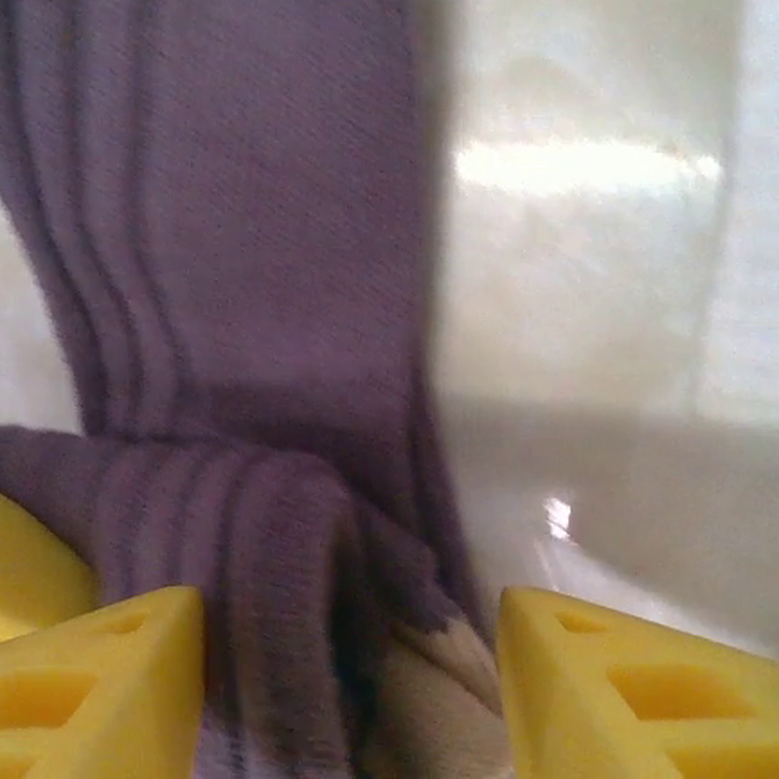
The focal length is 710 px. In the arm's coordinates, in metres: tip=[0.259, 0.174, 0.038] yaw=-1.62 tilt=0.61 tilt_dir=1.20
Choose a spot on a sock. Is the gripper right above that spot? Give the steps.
Sock: at (186, 90)
Going straight down, the gripper lands at: (416, 559)
Gap right in the image ≈ -0.042 m
Gap up in the image ≈ 0.069 m
Image right, in the arm's axes = (cos(yaw), sin(yaw)) = (cos(-1.62), sin(-1.62)) = (-0.049, -0.999)
Image up, in the arm's axes = (-sin(yaw), cos(yaw)) = (0.999, -0.049)
Move = gap right × image right + gap up × image up = -0.042 × (-0.049, -0.999) + 0.069 × (0.999, -0.049) = (0.071, 0.039) m
Goal = tip + move = (0.259, 0.174) + (0.071, 0.039) = (0.330, 0.213) m
Length of the move = √(0.071² + 0.039²) = 0.081 m
Lined up (within 0.02 m)? 0.081 ≥ 0.02, so no
